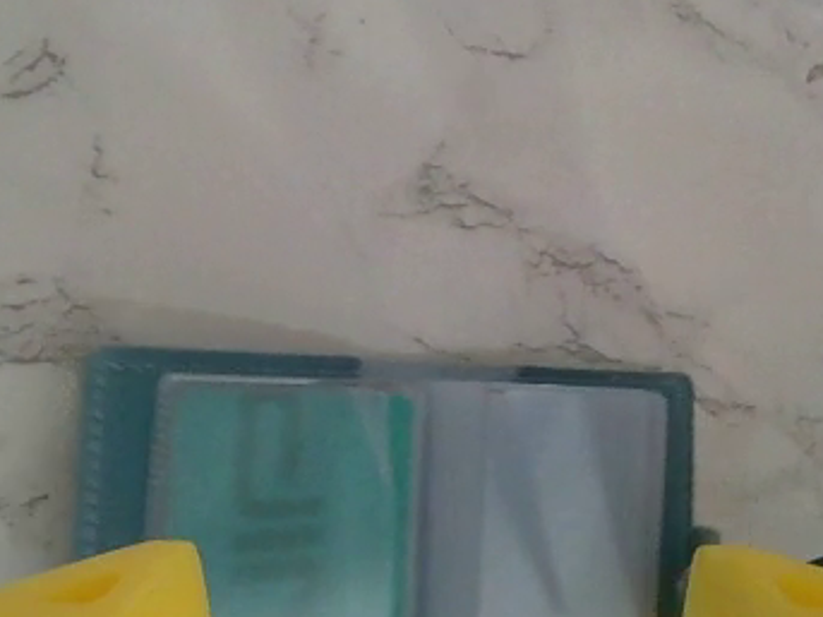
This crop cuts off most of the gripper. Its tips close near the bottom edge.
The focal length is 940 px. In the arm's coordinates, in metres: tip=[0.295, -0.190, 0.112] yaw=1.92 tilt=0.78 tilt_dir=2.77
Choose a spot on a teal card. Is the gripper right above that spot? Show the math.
Teal card: pixel (284, 474)
Where the gripper would land: (187, 483)
Error right in the picture: about 0.019 m
Error up in the picture: about 0.000 m
Picture right, in the arm's axes = (cos(yaw), sin(yaw)) = (cos(1.92), sin(1.92)) = (-0.342, 0.940)
Picture up, in the arm's axes = (-sin(yaw), cos(yaw)) = (-0.940, -0.342)
Move = error right * picture right + error up * picture up = 0.019 * (-0.342, 0.940) + 0.000 * (-0.940, -0.342) = (-0.006, 0.018) m
Target = tip + move = (0.295, -0.190) + (-0.006, 0.018) = (0.289, -0.172) m
Length of the move = sqrt((-0.006)^2 + 0.018^2) = 0.019 m
Lined up (within 0.02 m)? 0.019 < 0.02, so yes
